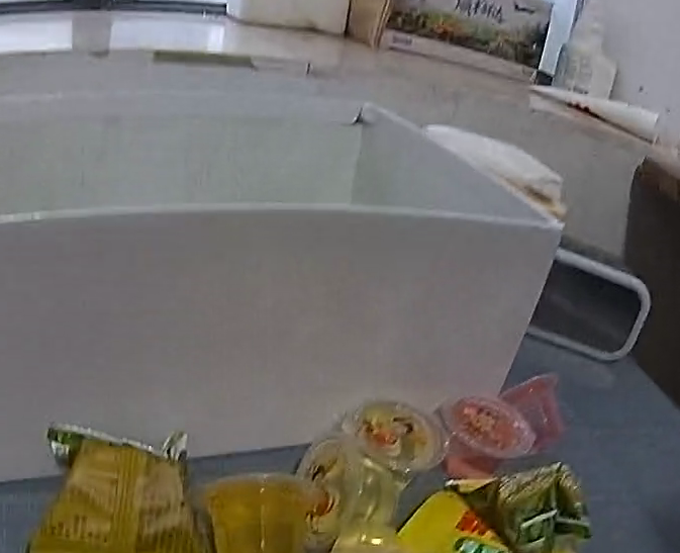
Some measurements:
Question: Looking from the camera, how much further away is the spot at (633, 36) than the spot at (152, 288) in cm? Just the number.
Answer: 60.9

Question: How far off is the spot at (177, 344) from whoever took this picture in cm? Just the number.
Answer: 23.2

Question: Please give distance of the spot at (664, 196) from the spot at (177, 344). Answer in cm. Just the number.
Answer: 78.3

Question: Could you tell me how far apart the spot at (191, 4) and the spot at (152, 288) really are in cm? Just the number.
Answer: 93.2

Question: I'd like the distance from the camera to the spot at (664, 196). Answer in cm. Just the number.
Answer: 79.4

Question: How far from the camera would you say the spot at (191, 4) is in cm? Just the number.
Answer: 99.4

